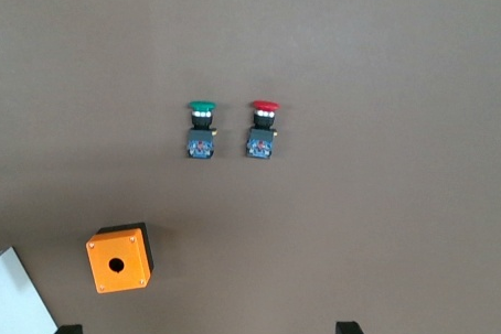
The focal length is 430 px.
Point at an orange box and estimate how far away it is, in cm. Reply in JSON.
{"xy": [119, 249], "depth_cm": 59.8}
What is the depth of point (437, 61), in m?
0.607
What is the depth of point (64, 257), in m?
0.665
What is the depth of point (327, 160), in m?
0.637
